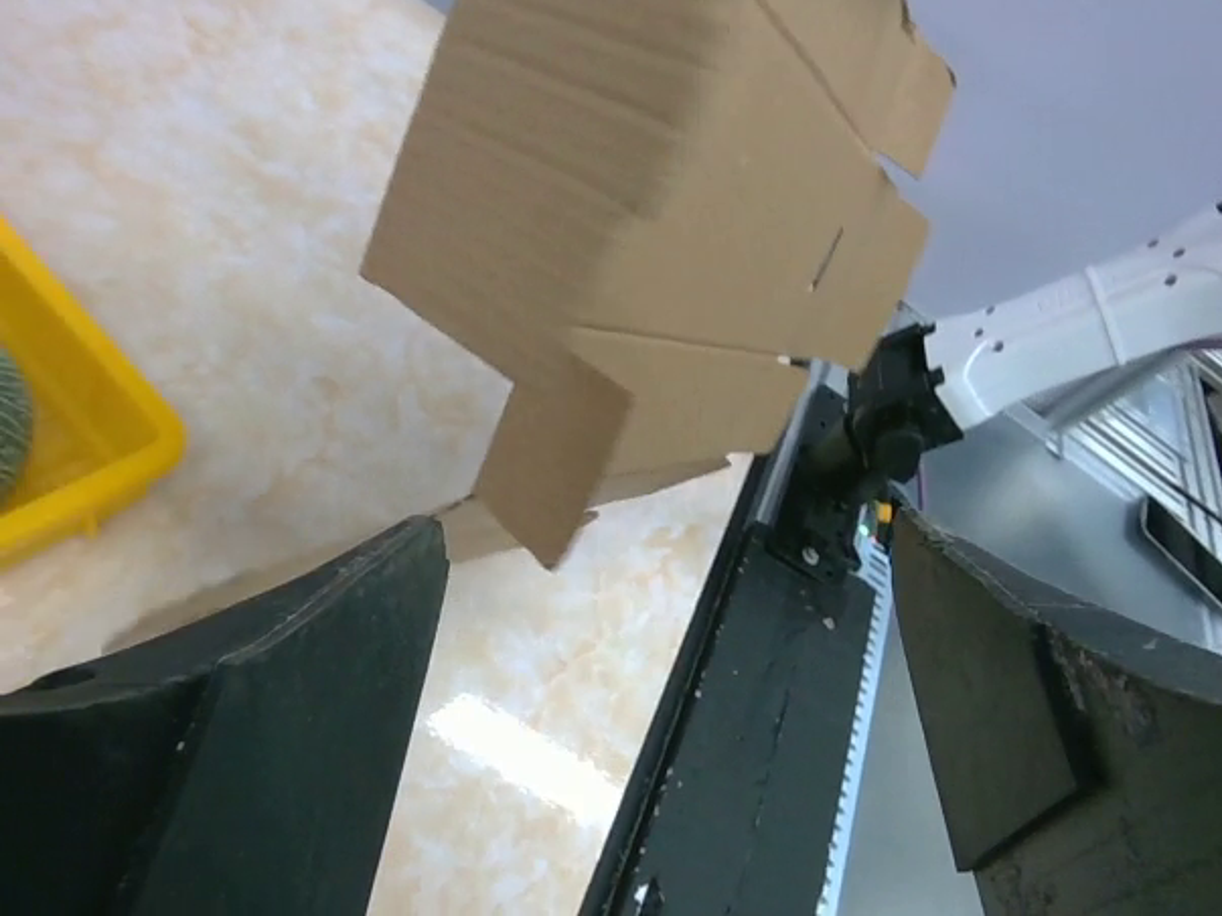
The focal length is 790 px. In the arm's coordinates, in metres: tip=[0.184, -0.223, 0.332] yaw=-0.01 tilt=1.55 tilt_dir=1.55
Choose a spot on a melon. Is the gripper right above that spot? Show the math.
Melon: at (15, 398)
Spot straight below the gripper: (379, 844)
Gap right in the image ≈ -0.194 m
Gap up in the image ≈ 0.129 m
Image right, in the arm's axes = (cos(yaw), sin(yaw)) = (cos(-0.01), sin(-0.01)) = (1.000, -0.010)
Image up, in the arm's axes = (-sin(yaw), cos(yaw)) = (0.010, 1.000)
Move = gap right × image right + gap up × image up = -0.194 × (1.000, -0.010) + 0.129 × (0.010, 1.000) = (-0.193, 0.131) m
New position = tip + move = (0.184, -0.223) + (-0.193, 0.131) = (-0.009, -0.092) m
Distance to move = √((-0.193)² + 0.131²) = 0.233 m
Lined up (within 0.02 m)? 0.233 ≥ 0.02, so no
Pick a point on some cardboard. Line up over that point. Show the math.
Cardboard: at (641, 205)
Spot straight below the gripper: (379, 844)
Gap right in the image ≈ -0.012 m, after correcting for the viewing angle (in raw pixels, the point is right of the landing spot)
Gap up in the image ≈ 0.081 m
Image right, in the arm's axes = (cos(yaw), sin(yaw)) = (cos(-0.01), sin(-0.01)) = (1.000, -0.010)
Image up, in the arm's axes = (-sin(yaw), cos(yaw)) = (0.010, 1.000)
Move = gap right × image right + gap up × image up = -0.012 × (1.000, -0.010) + 0.081 × (0.010, 1.000) = (-0.011, 0.081) m
New position = tip + move = (0.184, -0.223) + (-0.011, 0.081) = (0.173, -0.142) m
Distance to move = √((-0.011)² + 0.081²) = 0.082 m
Lined up before the move (within 0.02 m)? 0.082 ≥ 0.02, so no
